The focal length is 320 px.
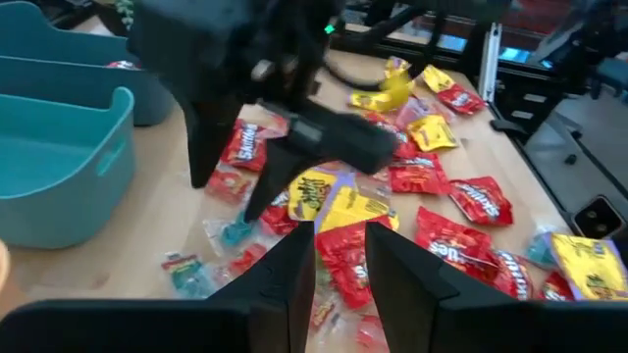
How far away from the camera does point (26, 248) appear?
248 mm

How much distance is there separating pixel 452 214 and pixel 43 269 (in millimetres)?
379

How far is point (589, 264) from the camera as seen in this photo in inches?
12.00

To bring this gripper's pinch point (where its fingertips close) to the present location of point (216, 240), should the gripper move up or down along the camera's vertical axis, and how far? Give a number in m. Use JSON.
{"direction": "down", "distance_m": 0.035}

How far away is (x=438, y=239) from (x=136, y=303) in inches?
12.22

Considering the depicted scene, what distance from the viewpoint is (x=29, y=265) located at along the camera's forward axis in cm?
23.9

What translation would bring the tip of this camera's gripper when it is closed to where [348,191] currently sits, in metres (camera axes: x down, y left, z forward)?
(-0.007, -0.023, 0.221)

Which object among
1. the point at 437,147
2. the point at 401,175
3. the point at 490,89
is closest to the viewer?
the point at 401,175

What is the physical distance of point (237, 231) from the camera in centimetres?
28.9

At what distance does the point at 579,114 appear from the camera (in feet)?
8.728

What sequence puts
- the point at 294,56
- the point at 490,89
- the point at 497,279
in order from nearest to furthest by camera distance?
the point at 294,56
the point at 497,279
the point at 490,89

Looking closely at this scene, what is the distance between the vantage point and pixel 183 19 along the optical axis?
13.3cm

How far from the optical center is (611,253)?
0.323 metres

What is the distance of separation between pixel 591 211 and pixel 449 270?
0.395 metres

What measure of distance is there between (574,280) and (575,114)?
3125mm

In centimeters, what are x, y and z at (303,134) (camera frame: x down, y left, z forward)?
(-2.5, 0.7, 17.6)

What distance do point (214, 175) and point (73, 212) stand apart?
126 millimetres

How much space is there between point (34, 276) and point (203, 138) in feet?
0.548

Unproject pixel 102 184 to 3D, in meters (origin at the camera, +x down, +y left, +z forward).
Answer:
(0.004, 0.169, 0.248)

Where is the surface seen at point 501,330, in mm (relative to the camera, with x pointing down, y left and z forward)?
(20, -24, 41)

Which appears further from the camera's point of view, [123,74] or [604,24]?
[604,24]

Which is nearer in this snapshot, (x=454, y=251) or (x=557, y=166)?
(x=454, y=251)

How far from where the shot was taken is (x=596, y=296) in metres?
0.280

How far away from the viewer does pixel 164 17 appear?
0.452ft

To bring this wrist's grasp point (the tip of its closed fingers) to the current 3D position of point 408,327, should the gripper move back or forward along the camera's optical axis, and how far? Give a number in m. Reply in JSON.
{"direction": "back", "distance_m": 0.037}

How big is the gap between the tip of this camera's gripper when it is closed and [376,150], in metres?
0.059

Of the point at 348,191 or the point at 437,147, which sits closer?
the point at 348,191
